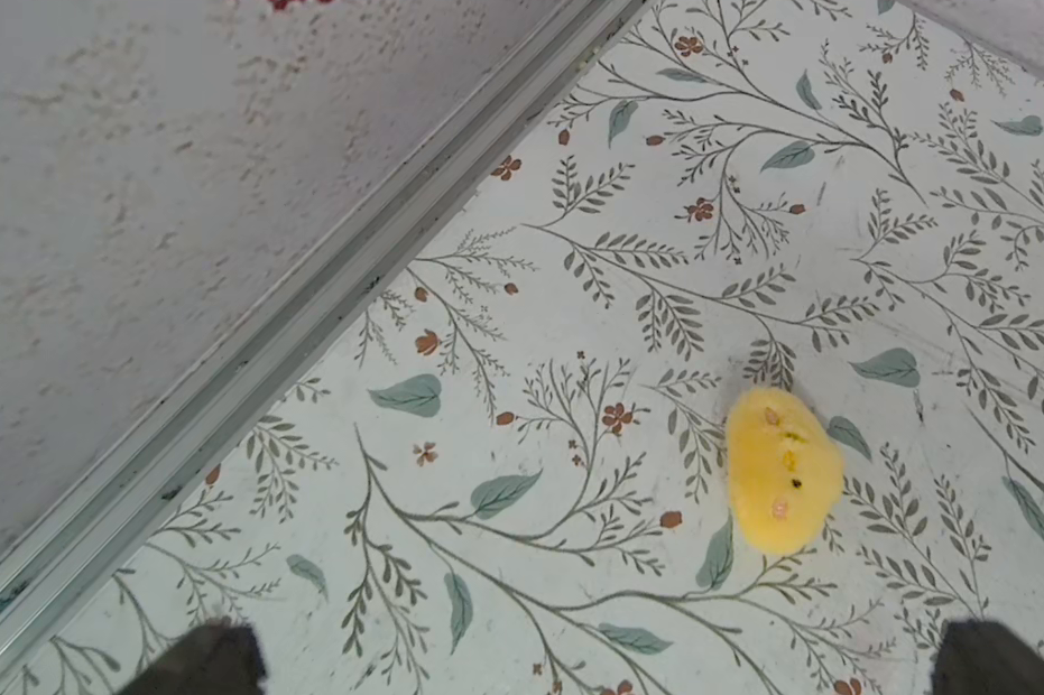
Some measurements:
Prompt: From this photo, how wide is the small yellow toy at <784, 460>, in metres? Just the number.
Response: 0.048

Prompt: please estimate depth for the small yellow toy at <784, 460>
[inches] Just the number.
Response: 12.1

